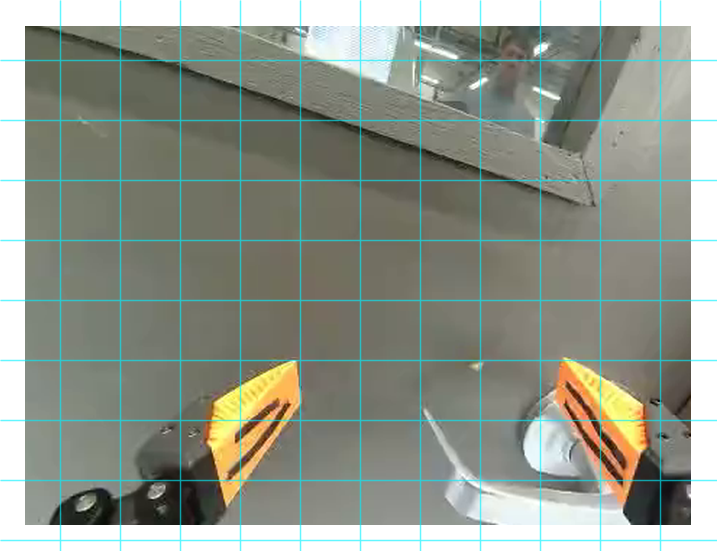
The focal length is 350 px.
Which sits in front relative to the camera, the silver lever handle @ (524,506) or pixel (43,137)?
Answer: the silver lever handle @ (524,506)
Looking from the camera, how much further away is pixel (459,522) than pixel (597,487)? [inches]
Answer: 3.5in
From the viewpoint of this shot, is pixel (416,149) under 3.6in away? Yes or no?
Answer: no
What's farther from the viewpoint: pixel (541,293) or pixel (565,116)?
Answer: pixel (541,293)
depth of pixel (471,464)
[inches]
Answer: 9.3in
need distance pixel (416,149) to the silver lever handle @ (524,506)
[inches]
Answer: 7.3in
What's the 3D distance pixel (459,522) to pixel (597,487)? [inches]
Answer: 5.1in
